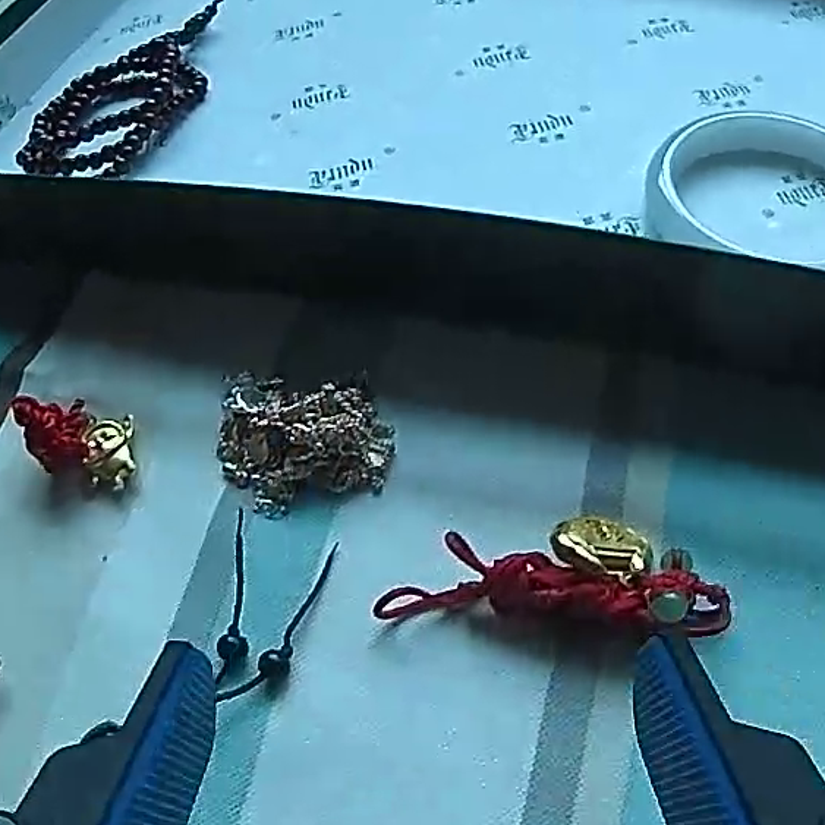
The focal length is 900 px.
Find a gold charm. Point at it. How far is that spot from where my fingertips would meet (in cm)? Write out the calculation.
Where the fingertips would meet: pixel (434, 681), depth ≈ 12.9 cm
Gold charm: pixel (589, 541), depth ≈ 16.0 cm
Ahead = object depth − fingertip depth = 16.0 − 12.9 = 3.1 cm
Right of the fingertips ≈ 2.8 cm
Down from the fingertips ≈ -1.7 cm
Straight-line distance = √(ahead² + right² + down²) = √(3.1² + 2.8² + (-1.7)²) = 4.5 cm
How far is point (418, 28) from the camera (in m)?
0.286
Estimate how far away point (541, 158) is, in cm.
23.7
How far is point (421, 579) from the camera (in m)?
0.171
